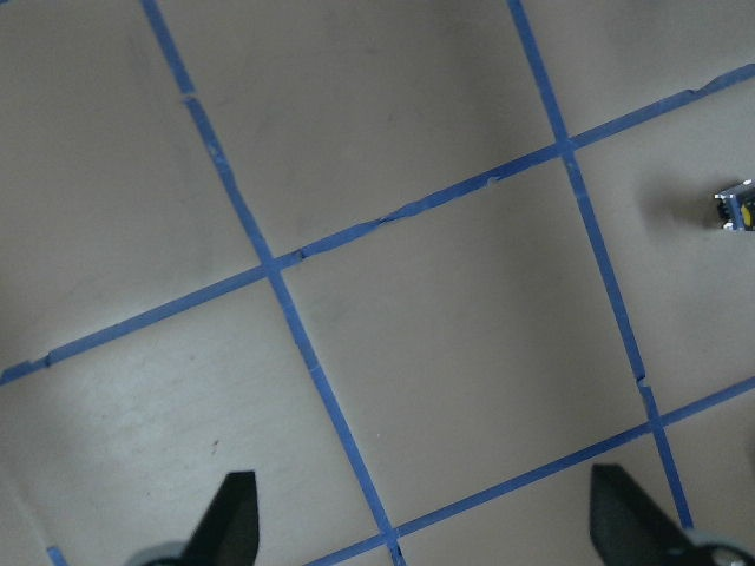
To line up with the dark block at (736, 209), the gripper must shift right.
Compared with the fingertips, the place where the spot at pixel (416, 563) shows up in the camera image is lower.
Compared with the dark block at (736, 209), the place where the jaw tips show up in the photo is lower.
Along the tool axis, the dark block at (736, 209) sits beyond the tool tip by 26.2 centimeters.
